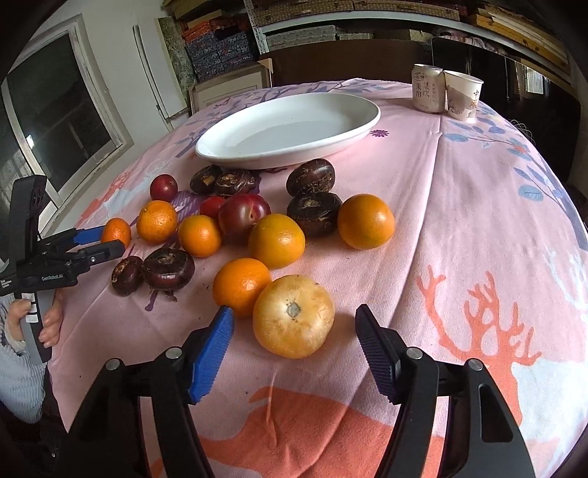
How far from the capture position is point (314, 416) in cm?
9.1

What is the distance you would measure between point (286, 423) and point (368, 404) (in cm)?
4.2

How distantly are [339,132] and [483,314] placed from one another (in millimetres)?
261

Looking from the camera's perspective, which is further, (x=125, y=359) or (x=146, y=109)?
(x=146, y=109)

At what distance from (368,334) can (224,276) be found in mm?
82

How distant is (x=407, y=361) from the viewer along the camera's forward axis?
6.8cm

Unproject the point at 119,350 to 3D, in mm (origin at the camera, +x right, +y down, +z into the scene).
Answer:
(-147, 83, 132)

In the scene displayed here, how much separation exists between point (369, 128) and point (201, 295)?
225 millimetres

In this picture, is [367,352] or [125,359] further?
[125,359]

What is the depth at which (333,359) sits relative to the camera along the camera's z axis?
0.359ft

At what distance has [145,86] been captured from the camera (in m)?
0.910

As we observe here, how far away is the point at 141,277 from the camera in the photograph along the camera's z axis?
0.175m

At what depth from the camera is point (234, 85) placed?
107.0 centimetres

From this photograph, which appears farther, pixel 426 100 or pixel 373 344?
pixel 426 100

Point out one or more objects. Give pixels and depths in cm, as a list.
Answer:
- yellow onion-like fruit [294,316]: 10.1 cm

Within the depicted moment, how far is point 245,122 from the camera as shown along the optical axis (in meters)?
0.342

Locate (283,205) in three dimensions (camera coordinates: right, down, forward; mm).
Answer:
(-11, -41, 202)

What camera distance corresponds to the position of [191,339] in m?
0.083
